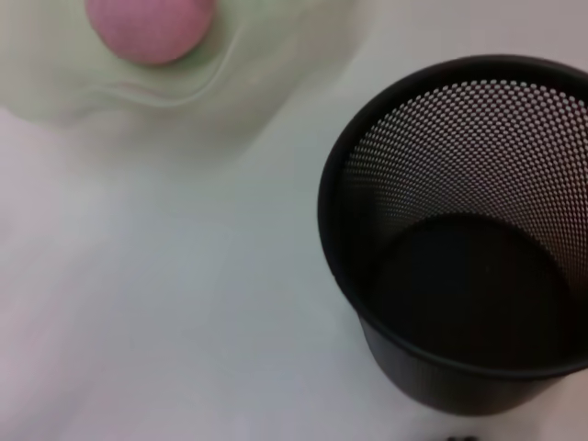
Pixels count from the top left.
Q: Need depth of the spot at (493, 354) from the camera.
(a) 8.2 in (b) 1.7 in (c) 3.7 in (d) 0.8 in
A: a
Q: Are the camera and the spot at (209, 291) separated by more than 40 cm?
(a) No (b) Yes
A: a
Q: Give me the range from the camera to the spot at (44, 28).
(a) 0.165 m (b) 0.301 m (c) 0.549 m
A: b
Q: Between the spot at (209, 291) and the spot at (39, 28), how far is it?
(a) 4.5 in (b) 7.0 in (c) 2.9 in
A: b
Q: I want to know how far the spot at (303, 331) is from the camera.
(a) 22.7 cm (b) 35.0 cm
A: a
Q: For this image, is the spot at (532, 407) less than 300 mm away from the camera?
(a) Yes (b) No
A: a
